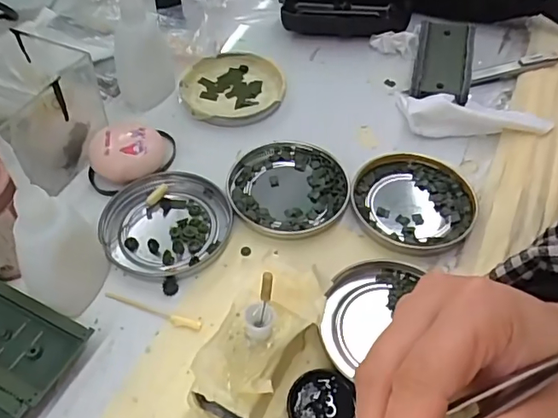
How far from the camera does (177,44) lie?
428 mm

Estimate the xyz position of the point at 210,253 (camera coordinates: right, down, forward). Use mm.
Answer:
(-42, 27, 315)

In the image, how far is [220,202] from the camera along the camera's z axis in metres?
0.340

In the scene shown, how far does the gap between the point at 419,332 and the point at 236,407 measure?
9.0 centimetres

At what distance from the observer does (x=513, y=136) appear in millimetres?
375

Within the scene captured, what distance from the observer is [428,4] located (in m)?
0.485

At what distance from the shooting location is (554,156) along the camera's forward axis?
365 mm

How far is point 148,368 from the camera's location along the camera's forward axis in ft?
0.893

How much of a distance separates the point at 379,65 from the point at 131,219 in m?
0.247

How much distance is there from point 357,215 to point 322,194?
0.028 metres

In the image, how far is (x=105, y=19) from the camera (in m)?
0.465

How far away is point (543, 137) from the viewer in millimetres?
375

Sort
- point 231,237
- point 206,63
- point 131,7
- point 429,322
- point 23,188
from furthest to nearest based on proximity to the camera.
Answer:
1. point 206,63
2. point 131,7
3. point 231,237
4. point 23,188
5. point 429,322

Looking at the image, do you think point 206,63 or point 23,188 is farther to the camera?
point 206,63

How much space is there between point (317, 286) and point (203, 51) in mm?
250

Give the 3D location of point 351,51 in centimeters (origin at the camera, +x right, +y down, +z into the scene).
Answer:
(6.4, -13.7, 45.5)

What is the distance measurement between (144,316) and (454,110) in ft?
0.831

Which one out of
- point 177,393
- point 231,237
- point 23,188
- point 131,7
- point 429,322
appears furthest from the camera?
point 131,7

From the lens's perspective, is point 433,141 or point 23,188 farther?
point 433,141

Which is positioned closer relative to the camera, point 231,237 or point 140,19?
point 231,237

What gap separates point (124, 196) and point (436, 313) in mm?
223

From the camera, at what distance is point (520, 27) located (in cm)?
48.1

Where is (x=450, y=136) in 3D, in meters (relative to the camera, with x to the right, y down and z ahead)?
(0.127, -0.053, 0.386)
